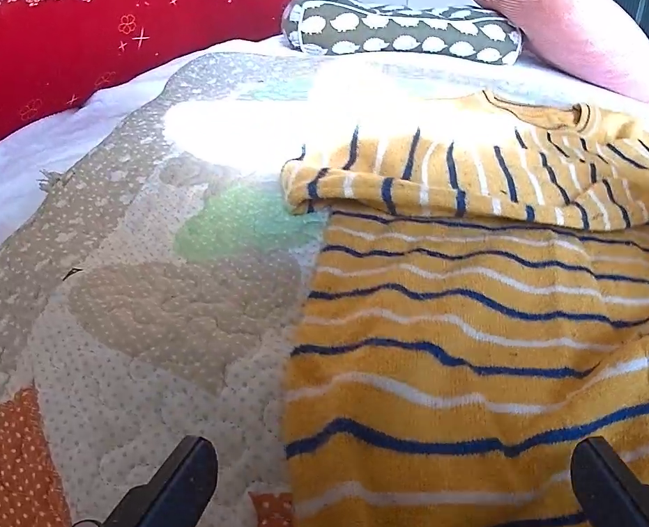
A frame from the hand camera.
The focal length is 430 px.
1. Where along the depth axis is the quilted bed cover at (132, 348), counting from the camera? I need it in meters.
Roughly 0.178 m.
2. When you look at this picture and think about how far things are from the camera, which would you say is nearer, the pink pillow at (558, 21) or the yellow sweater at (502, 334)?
The yellow sweater.
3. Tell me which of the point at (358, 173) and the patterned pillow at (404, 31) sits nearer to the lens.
The point at (358, 173).
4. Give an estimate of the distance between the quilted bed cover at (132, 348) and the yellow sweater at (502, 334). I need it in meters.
Roughly 0.166 m.
